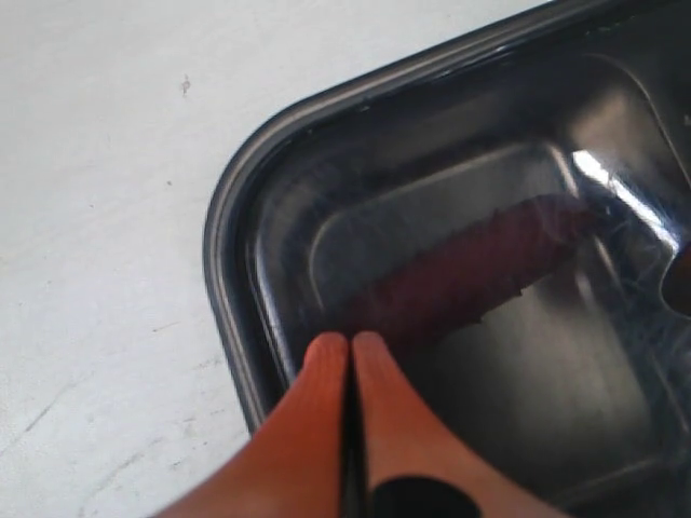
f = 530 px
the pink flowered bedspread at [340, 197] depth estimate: not in view
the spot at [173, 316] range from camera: 18 centimeters
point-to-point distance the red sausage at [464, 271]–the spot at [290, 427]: 10 centimeters
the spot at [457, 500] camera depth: 6 centimeters
